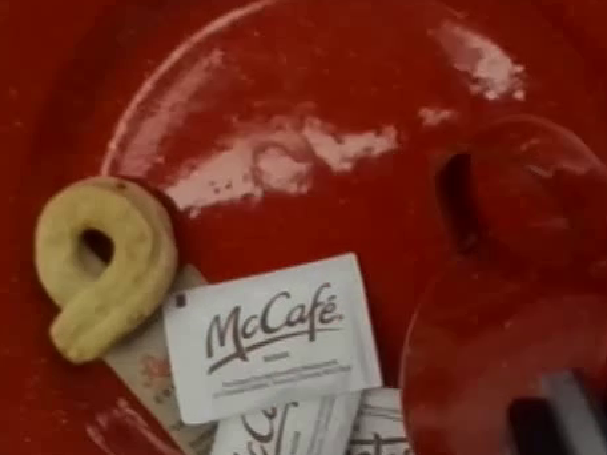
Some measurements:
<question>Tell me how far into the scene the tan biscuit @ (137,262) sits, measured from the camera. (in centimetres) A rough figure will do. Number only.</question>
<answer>29</answer>
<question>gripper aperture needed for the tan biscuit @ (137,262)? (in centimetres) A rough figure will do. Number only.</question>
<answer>4</answer>
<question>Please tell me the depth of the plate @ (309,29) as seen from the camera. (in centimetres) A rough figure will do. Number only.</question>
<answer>29</answer>
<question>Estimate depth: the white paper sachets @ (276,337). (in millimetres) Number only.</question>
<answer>300</answer>
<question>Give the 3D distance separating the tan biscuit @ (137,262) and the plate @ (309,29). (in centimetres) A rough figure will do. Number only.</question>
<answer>9</answer>
